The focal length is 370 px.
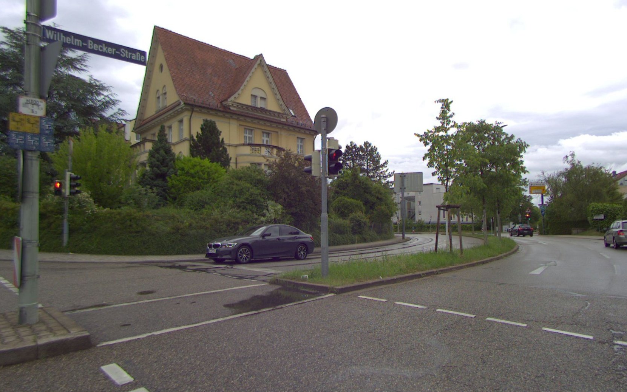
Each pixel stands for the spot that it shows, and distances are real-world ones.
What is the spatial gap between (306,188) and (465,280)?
16.4 metres

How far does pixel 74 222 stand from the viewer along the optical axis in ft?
48.8

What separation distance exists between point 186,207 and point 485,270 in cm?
1578

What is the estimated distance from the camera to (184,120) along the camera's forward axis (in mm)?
28896

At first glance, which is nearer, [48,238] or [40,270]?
[40,270]

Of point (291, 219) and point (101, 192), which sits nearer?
point (101, 192)

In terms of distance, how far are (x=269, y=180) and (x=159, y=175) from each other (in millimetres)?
6979

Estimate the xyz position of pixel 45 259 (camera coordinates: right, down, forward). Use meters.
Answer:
(-8.26, 1.87, 11.35)

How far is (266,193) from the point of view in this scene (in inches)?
889

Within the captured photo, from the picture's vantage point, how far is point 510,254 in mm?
14946

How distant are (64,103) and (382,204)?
2846 centimetres

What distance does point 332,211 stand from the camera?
1238 inches

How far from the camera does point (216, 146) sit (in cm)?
2635

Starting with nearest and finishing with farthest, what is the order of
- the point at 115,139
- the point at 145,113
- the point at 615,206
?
the point at 115,139 → the point at 145,113 → the point at 615,206

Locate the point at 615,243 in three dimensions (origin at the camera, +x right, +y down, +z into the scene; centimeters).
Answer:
(1552, 236, 1919)

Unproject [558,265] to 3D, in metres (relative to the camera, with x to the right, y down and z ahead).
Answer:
(7.08, 1.92, 10.78)

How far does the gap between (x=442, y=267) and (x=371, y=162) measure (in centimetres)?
6232

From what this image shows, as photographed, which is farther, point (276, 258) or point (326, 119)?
point (276, 258)

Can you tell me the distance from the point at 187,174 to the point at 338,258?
16541 millimetres

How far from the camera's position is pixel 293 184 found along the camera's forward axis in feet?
77.6

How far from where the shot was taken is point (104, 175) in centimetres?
2012

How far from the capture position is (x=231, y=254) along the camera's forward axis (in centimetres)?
1312

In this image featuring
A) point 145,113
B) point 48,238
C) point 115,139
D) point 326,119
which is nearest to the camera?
point 326,119
